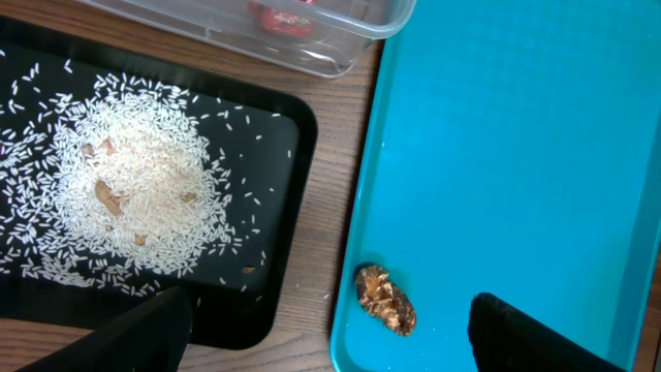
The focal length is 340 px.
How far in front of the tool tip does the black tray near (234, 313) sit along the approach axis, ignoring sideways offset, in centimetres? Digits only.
13
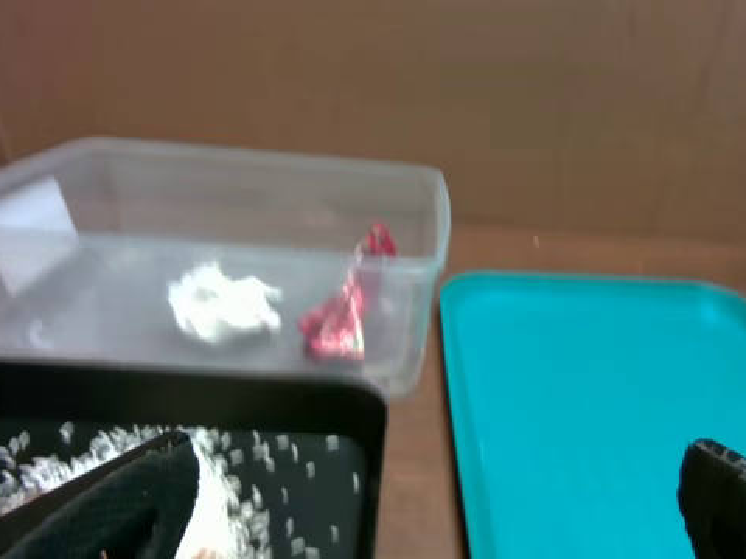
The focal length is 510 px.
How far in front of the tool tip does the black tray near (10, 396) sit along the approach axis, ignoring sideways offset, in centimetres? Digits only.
16
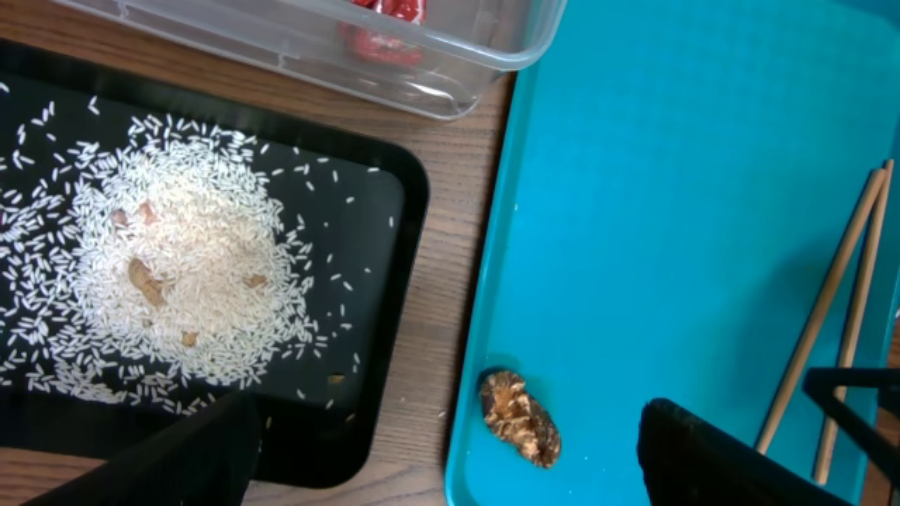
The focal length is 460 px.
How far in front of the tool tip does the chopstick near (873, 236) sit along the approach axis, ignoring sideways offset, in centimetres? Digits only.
23
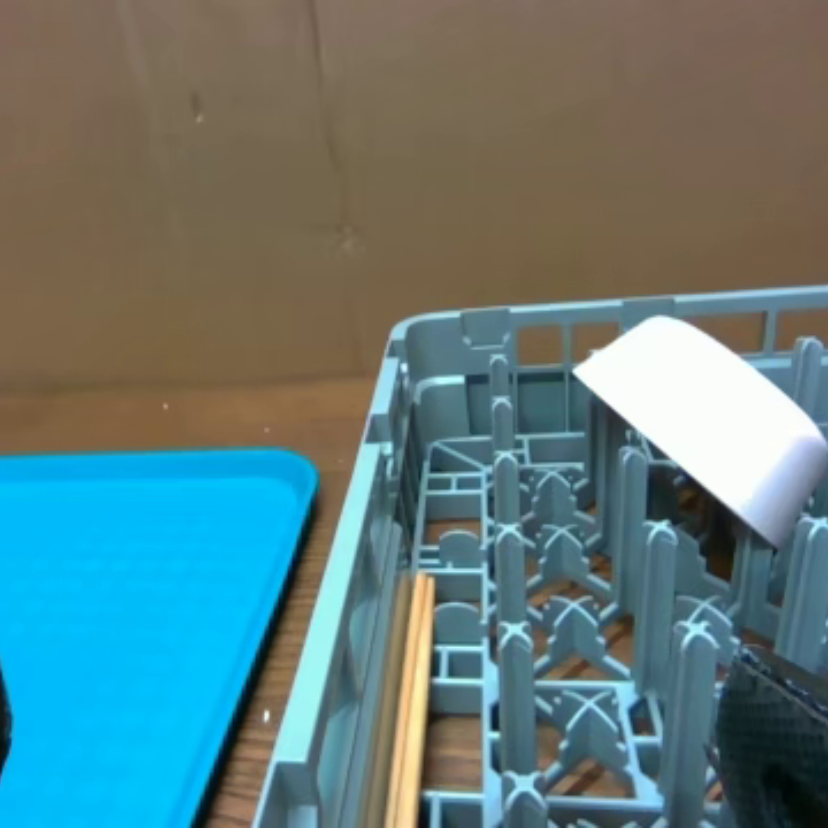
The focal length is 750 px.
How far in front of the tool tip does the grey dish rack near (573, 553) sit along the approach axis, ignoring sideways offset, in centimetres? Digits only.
23
